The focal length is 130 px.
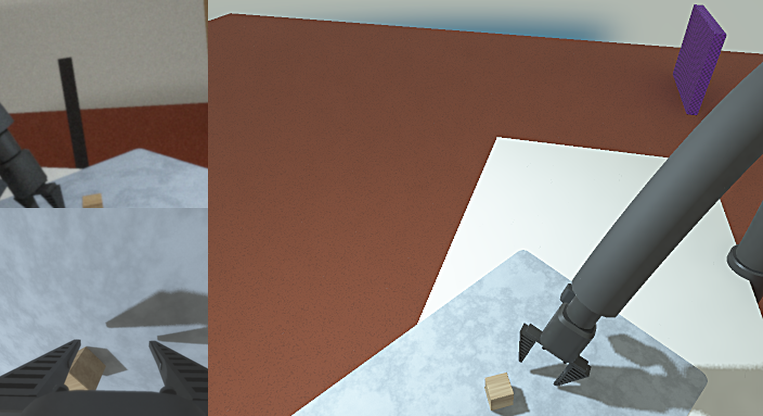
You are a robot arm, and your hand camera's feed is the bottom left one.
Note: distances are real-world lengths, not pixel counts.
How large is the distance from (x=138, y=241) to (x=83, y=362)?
0.118 m

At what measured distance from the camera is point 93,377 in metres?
0.137

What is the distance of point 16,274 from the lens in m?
0.131

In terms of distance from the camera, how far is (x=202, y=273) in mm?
74

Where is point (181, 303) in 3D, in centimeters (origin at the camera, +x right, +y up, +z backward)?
(5.3, 0.6, -8.7)

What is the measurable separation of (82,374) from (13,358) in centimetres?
17.2

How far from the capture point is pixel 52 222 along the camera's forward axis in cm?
9.3

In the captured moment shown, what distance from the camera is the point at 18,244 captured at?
0.113m

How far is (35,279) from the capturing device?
0.126 meters

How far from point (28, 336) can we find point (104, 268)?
147 millimetres

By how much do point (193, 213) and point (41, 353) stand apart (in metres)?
0.216

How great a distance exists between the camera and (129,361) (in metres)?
0.137

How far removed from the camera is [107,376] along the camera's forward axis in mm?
164

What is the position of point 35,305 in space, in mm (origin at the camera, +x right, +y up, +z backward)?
(-71, 6, -144)

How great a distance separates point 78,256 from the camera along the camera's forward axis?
0.098 m

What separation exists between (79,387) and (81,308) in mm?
78

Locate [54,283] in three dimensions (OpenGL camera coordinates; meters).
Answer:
(-0.043, 0.025, -0.119)
